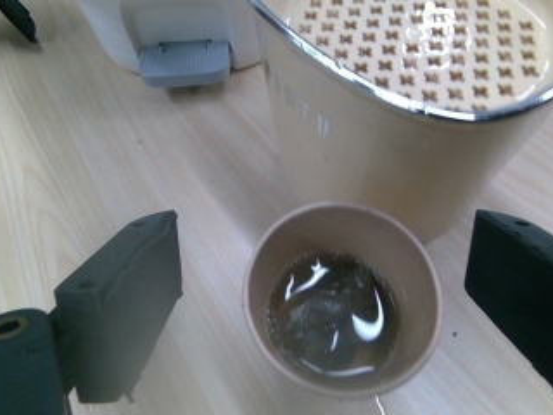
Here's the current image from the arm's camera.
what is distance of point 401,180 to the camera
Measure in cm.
15.9 cm.
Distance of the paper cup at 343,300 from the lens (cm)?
17.5 cm.
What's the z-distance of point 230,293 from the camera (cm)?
22.5 cm.
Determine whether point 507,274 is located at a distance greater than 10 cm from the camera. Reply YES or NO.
NO.
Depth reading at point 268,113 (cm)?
29.6 cm.
